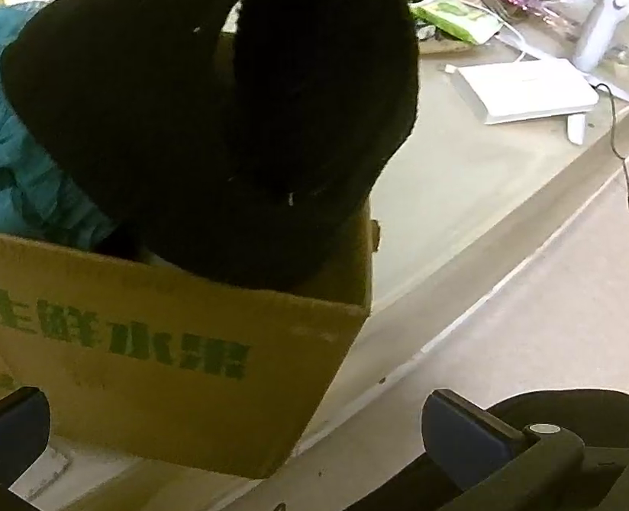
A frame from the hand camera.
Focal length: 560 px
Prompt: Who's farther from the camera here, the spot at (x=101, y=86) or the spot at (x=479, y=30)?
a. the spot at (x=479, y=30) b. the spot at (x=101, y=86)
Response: a

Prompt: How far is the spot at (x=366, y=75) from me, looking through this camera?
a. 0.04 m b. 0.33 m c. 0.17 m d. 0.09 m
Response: c

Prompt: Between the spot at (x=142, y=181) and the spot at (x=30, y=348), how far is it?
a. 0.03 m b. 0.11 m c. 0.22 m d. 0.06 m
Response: b

